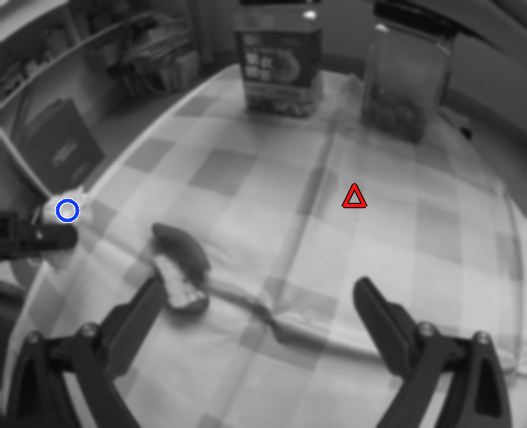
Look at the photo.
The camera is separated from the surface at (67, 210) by 13.0 centimeters.
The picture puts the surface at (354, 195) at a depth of 19.7 centimeters.
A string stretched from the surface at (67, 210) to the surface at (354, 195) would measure 23.6 centimeters.
